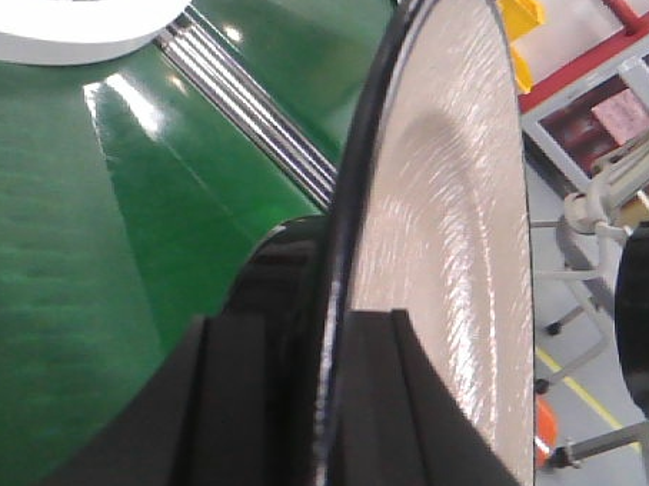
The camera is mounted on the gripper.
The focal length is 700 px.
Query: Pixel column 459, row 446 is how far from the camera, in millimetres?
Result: Close to 83 millimetres.
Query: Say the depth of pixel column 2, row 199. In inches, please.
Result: Close to 18.1 inches.
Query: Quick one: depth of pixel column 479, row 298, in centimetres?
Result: Estimated at 24.3 centimetres.
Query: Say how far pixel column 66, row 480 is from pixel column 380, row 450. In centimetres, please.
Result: Roughly 3.3 centimetres in a straight line.
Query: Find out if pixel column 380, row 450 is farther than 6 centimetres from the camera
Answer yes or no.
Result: yes
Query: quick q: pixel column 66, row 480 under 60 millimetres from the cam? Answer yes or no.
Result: no
